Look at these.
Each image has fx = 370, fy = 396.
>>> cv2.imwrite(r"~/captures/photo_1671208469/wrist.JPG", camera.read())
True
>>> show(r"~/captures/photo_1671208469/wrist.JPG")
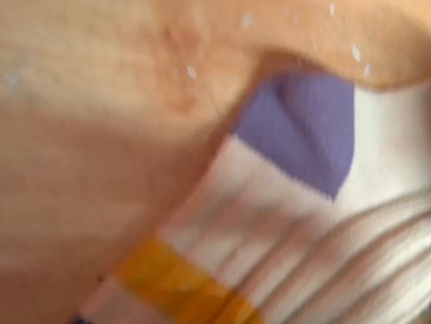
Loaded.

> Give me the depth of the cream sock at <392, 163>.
roughly 12.1cm
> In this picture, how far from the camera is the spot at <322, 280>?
roughly 11.1cm
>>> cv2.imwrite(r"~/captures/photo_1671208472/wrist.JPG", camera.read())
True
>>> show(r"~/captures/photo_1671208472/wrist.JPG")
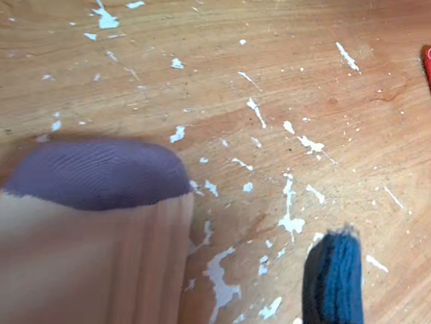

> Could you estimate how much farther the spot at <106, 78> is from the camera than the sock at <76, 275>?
roughly 3.4cm
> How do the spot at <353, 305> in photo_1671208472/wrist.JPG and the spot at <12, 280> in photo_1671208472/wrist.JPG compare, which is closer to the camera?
the spot at <353, 305> in photo_1671208472/wrist.JPG
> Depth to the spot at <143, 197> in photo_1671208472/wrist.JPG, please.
roughly 21.1cm
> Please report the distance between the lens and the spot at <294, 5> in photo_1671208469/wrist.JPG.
roughly 12.6cm
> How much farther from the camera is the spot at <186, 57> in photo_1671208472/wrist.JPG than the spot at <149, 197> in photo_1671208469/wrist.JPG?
13.6cm
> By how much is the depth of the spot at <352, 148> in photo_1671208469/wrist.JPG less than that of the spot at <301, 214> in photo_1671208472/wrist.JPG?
11.3cm
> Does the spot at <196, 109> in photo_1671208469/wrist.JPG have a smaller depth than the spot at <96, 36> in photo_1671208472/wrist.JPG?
yes
